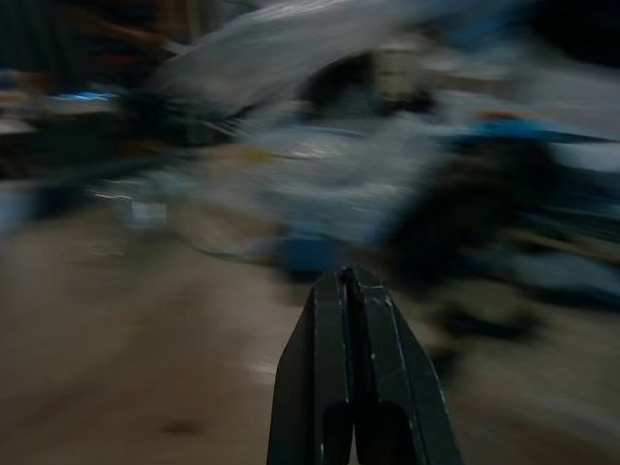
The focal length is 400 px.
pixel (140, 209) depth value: 367 mm
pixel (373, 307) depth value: 81 mm
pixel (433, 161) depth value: 339 mm
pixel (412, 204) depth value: 321 mm
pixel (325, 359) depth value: 69 mm
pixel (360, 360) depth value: 73 mm
